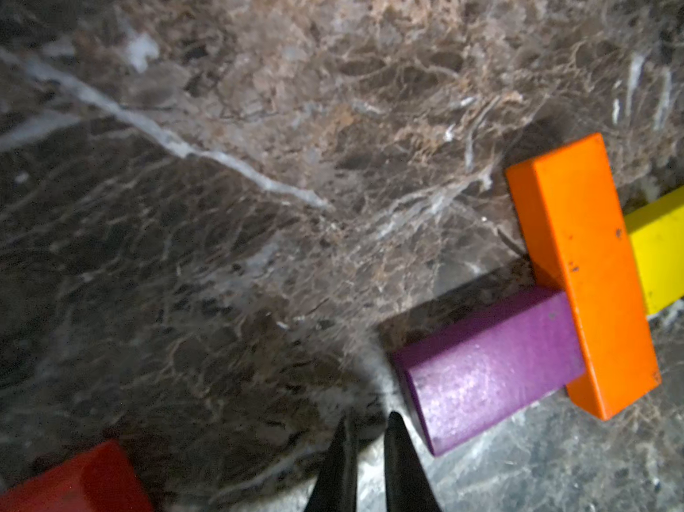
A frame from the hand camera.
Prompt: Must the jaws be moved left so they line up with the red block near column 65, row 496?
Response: Yep

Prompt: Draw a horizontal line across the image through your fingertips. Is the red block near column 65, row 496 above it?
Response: Nope

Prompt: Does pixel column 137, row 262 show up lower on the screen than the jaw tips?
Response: Nope

